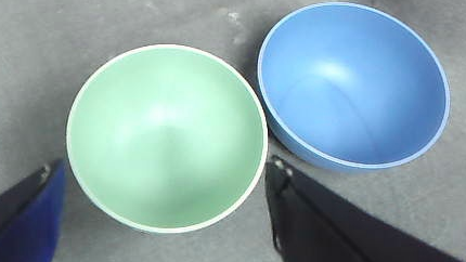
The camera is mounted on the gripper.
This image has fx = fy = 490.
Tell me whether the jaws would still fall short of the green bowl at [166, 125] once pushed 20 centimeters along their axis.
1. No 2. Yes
2.
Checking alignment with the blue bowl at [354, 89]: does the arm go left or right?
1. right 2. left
1.
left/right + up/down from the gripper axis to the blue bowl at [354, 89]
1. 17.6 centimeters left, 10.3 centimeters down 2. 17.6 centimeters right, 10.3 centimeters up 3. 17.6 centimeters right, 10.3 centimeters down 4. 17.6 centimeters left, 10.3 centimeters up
3.
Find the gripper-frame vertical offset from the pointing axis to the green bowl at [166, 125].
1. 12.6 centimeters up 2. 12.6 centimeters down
2.
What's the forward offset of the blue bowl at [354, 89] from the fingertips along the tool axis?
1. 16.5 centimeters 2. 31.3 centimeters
2.
